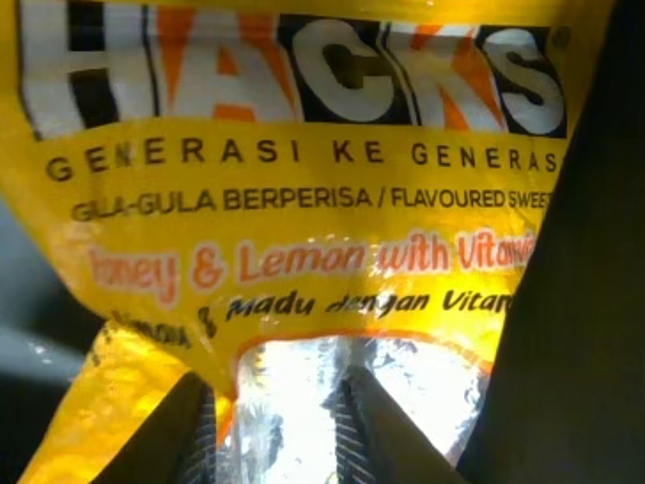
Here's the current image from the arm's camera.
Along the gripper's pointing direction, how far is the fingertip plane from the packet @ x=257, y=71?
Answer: 0.011 m
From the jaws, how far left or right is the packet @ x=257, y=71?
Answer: Left by 0.002 m
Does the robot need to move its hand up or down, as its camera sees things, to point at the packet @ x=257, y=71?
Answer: Up
